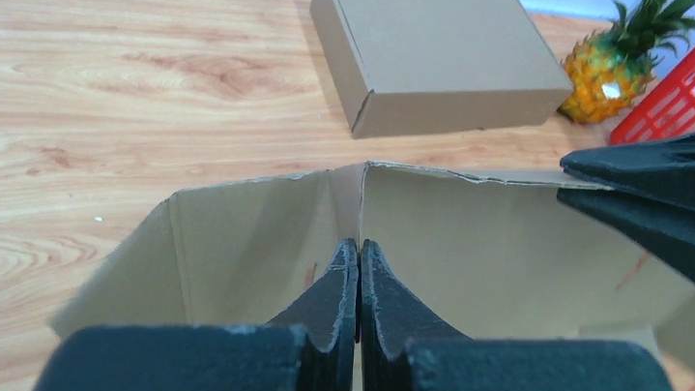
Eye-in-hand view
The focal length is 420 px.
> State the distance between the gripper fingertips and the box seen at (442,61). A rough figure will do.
13 inches
